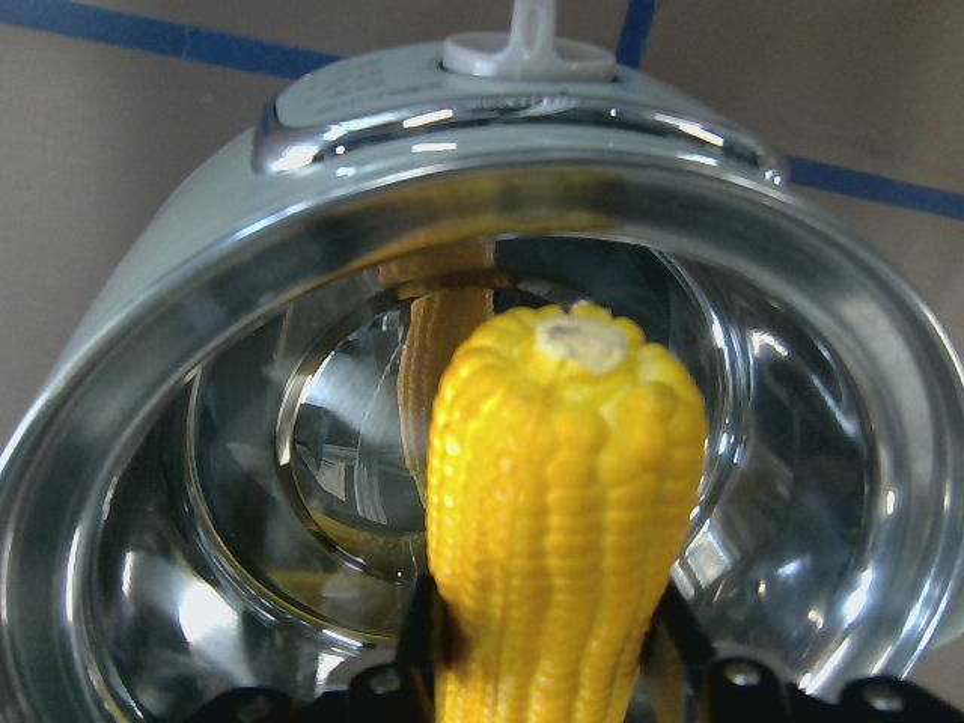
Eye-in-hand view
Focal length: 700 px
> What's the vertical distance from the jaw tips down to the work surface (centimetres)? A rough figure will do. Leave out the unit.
14
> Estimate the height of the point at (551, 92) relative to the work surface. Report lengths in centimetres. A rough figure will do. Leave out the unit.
11
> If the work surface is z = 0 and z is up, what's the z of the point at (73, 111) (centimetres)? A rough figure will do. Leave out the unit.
0
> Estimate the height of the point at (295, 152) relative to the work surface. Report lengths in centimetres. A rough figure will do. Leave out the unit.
11
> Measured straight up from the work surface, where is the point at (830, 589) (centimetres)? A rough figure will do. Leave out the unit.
11
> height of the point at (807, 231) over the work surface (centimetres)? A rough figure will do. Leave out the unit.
13
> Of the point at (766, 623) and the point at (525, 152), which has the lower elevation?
point at (766, 623)
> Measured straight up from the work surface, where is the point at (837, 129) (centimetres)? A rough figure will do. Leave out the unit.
0
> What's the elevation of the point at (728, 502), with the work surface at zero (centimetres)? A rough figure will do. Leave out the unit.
7
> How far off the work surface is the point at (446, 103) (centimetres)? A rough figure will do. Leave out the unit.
11
